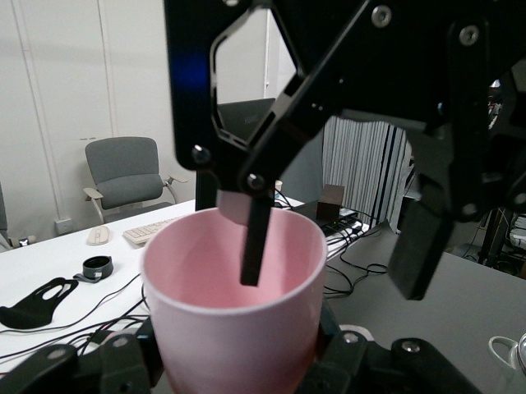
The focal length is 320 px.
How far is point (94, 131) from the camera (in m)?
2.031
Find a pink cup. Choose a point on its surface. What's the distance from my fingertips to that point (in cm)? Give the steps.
Where the fingertips would meet: pixel (245, 320), depth ≈ 16.4 cm
Pink cup: pixel (233, 338), depth ≈ 9.2 cm
Ahead = object depth − fingertip depth = 9.2 − 16.4 = -7.2 cm
Right of the fingertips ≈ 0.1 cm
Down from the fingertips ≈ -2.2 cm
Straight-line distance = √(ahead² + right² + down²) = √((-7.2)² + 0.1² + (-2.2)²) = 7.5 cm
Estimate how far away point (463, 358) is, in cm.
64.9
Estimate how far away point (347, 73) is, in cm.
9.9
